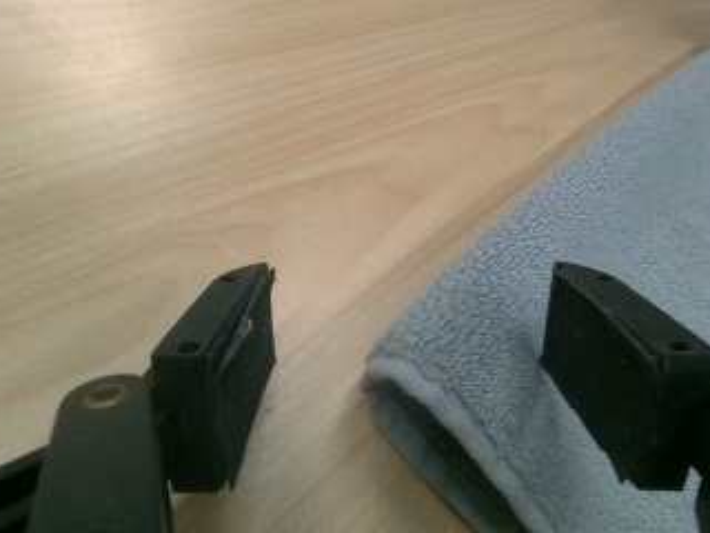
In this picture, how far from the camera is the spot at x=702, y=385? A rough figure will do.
6 centimetres.
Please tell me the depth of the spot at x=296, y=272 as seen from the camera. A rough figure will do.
14 centimetres.
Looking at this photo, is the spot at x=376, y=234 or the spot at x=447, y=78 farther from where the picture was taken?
The spot at x=447, y=78.
